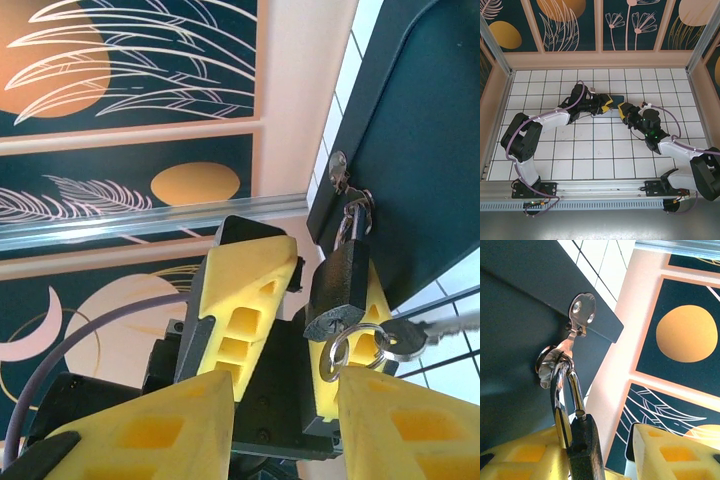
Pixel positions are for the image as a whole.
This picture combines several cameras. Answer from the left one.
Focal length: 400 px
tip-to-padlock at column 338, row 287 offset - 1.8 cm right, 0.1 cm up and 4.3 cm forward
